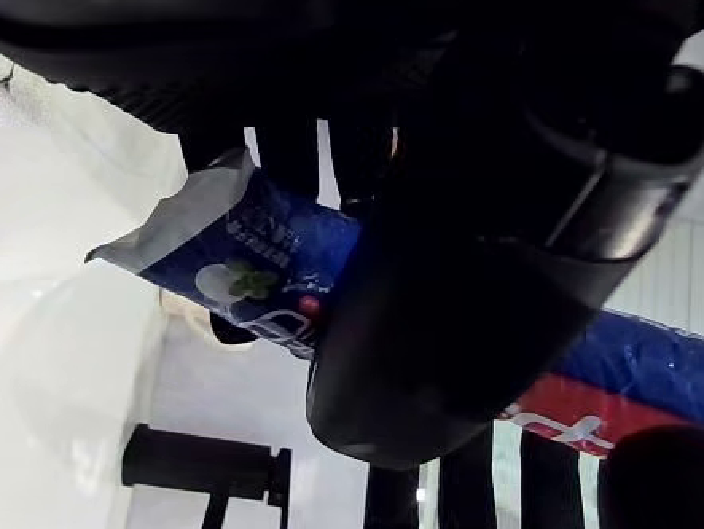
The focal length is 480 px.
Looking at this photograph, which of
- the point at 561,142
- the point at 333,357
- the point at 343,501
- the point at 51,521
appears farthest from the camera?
the point at 343,501

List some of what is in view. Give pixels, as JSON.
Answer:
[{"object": "tube", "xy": [260, 247]}]

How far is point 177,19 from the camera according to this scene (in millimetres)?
53

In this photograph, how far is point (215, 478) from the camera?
0.461 meters

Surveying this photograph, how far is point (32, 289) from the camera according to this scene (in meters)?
0.401

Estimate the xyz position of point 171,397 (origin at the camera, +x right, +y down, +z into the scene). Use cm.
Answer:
(-20.7, 15.2, 53.5)

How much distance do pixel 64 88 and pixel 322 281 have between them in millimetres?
237

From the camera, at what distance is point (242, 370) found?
55.3 centimetres

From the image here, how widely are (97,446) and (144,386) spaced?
8.7 centimetres

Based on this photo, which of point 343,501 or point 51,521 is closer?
point 51,521

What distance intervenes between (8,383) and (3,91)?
30.3 centimetres

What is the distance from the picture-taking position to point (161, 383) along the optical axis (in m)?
0.535

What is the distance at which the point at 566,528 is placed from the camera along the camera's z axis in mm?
116

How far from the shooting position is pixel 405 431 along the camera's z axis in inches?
2.82

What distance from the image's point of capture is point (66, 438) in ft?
1.354

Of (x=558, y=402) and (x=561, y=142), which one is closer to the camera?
(x=561, y=142)

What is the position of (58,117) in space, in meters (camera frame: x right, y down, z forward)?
(-0.154, -0.077, 0.247)

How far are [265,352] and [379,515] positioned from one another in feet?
1.456
